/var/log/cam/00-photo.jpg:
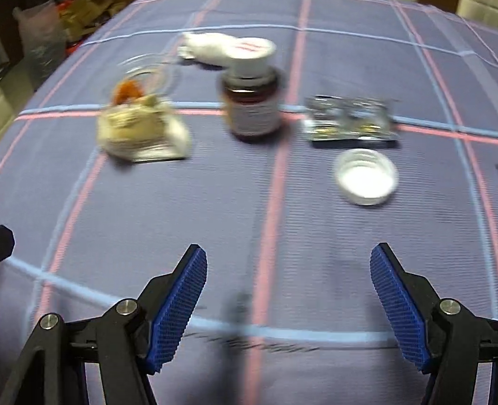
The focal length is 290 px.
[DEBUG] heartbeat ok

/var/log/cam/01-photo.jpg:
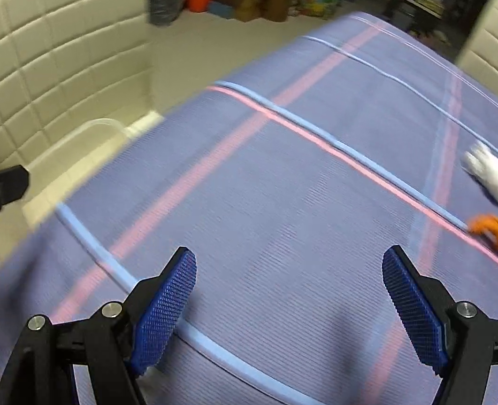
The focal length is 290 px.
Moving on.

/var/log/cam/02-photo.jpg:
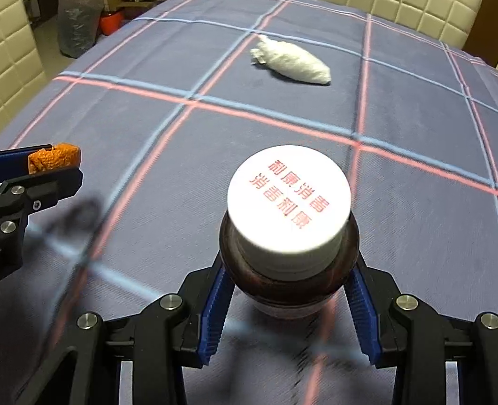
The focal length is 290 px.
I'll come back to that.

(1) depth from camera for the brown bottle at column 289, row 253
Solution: 0.060 m
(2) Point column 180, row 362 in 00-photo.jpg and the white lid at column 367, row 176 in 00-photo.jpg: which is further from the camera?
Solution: the white lid at column 367, row 176 in 00-photo.jpg
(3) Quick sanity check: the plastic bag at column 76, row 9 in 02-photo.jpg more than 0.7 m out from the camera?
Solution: yes
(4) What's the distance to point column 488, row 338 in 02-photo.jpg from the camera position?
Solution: 0.050 m
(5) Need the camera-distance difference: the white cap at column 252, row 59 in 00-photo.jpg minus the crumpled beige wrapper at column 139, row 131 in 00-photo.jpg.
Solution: -0.037 m
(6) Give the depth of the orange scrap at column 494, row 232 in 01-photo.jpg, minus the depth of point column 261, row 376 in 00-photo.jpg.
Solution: 0.045 m
